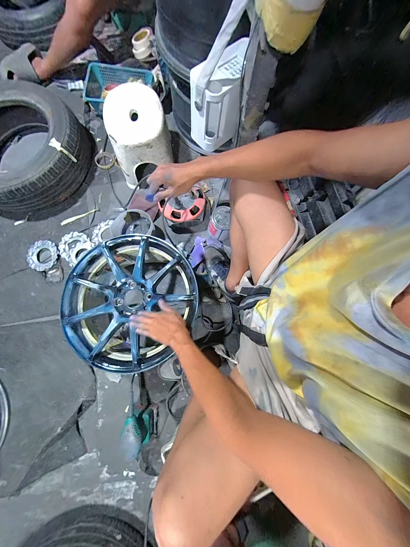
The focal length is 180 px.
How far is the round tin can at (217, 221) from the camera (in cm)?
77.2
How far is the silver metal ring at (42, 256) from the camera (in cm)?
79.9
